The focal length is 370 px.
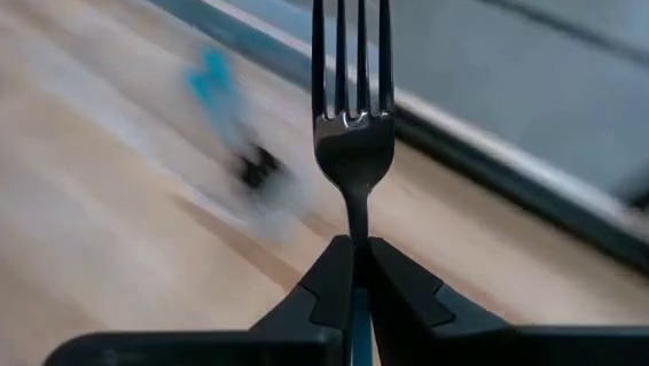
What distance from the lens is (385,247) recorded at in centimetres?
9.6

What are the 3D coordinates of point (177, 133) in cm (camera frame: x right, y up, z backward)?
(-12.3, 4.1, -31.0)

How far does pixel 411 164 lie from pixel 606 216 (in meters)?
0.132

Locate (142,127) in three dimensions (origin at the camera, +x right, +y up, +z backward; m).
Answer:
(-0.154, 0.047, -0.315)

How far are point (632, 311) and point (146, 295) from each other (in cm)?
31.5

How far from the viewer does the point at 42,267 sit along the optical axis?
267mm

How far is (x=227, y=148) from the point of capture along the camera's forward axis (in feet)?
0.981

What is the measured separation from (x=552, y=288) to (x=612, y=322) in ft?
0.124

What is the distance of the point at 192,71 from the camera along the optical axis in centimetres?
33.7

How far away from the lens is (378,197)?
271mm

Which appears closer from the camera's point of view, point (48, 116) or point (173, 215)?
point (173, 215)

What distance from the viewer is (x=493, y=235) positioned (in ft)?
0.832

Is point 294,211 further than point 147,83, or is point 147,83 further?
point 147,83

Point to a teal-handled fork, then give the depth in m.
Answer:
[354, 118], 0.104 m

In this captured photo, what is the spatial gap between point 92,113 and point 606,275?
416 mm

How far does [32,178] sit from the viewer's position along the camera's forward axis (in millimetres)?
301

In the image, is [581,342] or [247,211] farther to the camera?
[247,211]

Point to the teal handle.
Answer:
(354, 326)

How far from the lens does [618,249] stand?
23.4cm
